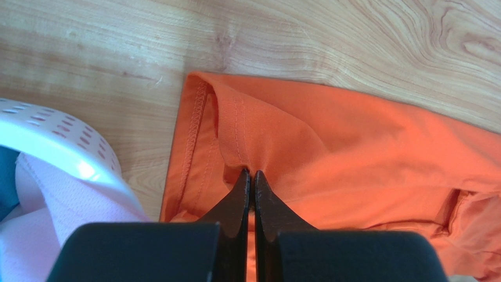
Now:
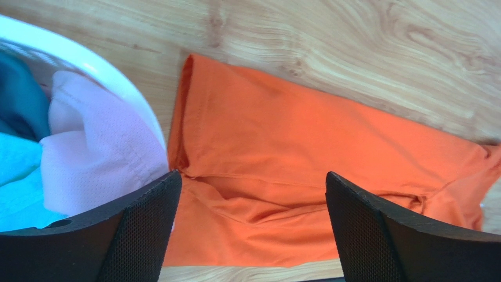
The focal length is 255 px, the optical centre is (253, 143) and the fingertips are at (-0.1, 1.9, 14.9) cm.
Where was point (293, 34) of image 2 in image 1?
[318, 51]
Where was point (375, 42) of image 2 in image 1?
[420, 57]
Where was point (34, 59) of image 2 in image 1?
out of view
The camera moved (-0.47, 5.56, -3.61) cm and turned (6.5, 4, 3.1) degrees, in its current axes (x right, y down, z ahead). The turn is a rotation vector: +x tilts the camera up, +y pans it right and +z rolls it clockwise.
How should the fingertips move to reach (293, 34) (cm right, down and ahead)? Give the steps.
Same point in image 1: (318, 51)
Lens distortion: small
Without the rotation = (318, 51) rotated by (-6.5, -4, -3.1) degrees = (293, 81)
Disparity in y = 81 - 34 = 47 px
Pixels from centre = 81 - 143 = -62 px
Depth = (focal length × move down - pixels from centre × move ahead) / disparity = (255 × 5.56 - (-62) × (-3.61)) / 47 = (1417.8 - 223.82) / 47 = 1193.98 / 47 = 25.4 cm
Right of the camera = (x - centre x) × depth / focal length = (293 - 253) × 25.4 / 255 = 4.0 cm
Down from the camera = (y - centre y) × depth / focal length = (34 - 143) × 25.4 / 255 = -10.9 cm
Offset = (right, down, depth) - fingertips = (4.0, -10.9, 25.4) - (-0.1, 1.9, 14.9) = (4.1, -12.8, 10.5) cm
If I closed now, would that point be between the fingertips? no
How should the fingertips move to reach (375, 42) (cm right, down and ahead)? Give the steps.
Same point in image 1: (420, 57)
Lens distortion: small
Without the rotation = (420, 57) rotated by (-6.5, -4, -3.1) degrees = (387, 83)
Disparity in y = 83 - 42 = 41 px
Pixels from centre = 83 - 143 = -60 px
Depth = (focal length × move down - pixels from centre × move ahead) / disparity = (255 × 5.56 - (-60) × (-3.61)) / 41 = (1417.8 - 216.6) / 41 = 1201.2 / 41 = 29.3 cm
Right of the camera = (x - centre x) × depth / focal length = (375 - 253) × 29.3 / 255 = 14.0 cm
Down from the camera = (y - centre y) × depth / focal length = (42 - 143) × 29.3 / 255 = -11.6 cm
Offset = (right, down, depth) - fingertips = (14.0, -11.6, 29.3) - (-0.1, 1.9, 14.9) = (14.1, -13.5, 14.4) cm
If I closed now, would that point be between the fingertips? no
